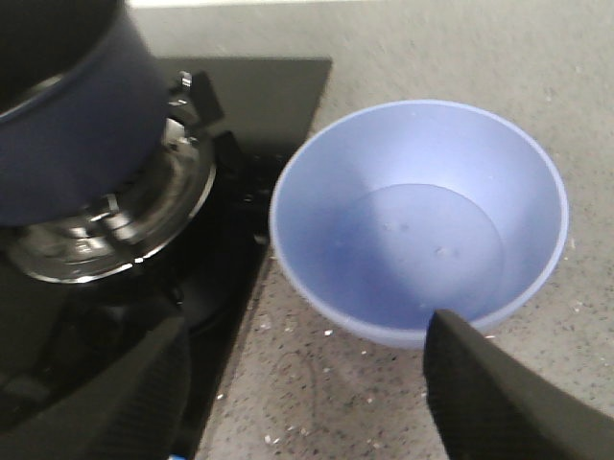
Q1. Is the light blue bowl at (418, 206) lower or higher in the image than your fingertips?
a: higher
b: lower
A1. a

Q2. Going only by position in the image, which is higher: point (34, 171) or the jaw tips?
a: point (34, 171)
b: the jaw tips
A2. a

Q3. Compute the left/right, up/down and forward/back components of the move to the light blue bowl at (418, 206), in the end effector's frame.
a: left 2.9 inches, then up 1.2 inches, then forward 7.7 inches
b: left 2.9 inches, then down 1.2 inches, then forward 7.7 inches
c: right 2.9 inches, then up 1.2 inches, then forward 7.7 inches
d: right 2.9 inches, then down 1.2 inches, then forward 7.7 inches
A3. d

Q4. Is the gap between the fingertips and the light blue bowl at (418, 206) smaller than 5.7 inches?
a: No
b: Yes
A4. a

